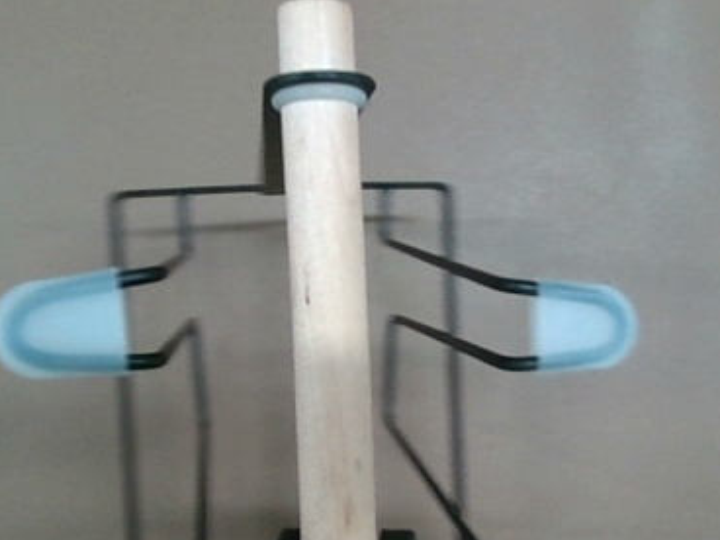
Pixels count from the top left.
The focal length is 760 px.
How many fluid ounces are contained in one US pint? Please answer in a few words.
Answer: 16 US fluid ounces
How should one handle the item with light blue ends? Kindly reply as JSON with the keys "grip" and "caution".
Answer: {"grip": "gentle and firm", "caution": "avoid bending the thin parts"}
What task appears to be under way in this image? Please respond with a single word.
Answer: Insertion
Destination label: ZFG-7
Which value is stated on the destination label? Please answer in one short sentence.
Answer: The destination label states ZFG-7.
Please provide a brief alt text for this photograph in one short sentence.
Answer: A pale wooden rod passes through a ring in front of a black wire frame with light blue tips.
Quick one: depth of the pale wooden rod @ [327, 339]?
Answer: It's 13.0 cm away.
